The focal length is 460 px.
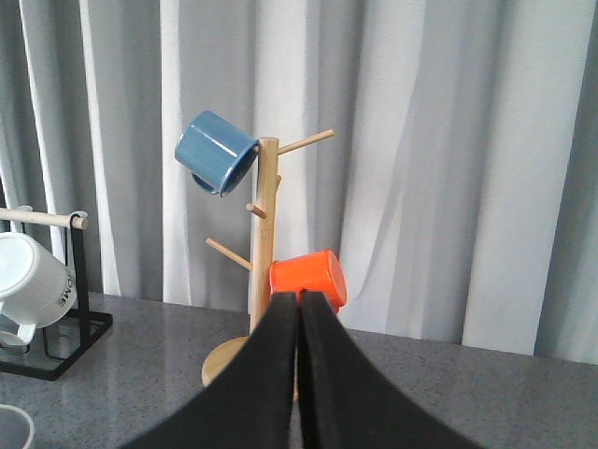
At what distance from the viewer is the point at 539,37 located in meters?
0.52

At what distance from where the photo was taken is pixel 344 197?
0.64 meters

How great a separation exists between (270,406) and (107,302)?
2.364ft

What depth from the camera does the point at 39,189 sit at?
0.74m

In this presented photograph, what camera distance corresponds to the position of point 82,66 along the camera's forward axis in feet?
2.18

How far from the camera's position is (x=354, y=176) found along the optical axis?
2.022 ft

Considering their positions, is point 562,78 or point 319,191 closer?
point 562,78

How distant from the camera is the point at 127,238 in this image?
2.373 feet

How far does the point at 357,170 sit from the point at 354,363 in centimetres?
54.3

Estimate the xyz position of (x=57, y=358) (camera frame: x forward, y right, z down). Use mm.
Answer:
(563, -289, 176)

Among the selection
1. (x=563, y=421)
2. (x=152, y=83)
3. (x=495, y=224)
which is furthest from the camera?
(x=152, y=83)

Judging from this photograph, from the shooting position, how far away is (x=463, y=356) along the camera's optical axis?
2.071 feet

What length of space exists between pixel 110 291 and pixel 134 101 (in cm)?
30.2

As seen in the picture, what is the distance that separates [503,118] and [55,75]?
2.020ft

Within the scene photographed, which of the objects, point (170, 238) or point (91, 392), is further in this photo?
point (170, 238)

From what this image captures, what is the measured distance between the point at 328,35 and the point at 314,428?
1.904 feet

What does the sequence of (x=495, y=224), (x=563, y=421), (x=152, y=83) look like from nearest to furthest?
(x=563, y=421)
(x=495, y=224)
(x=152, y=83)

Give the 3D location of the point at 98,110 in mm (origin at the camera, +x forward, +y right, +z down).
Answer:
(653, -278, -144)

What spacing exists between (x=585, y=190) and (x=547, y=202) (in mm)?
58

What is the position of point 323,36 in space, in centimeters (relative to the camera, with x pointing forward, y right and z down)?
(58.7, 3.6, -22.4)

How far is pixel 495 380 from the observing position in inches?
23.15

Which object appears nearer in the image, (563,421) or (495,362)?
(563,421)

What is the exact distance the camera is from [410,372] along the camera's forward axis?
0.59 meters
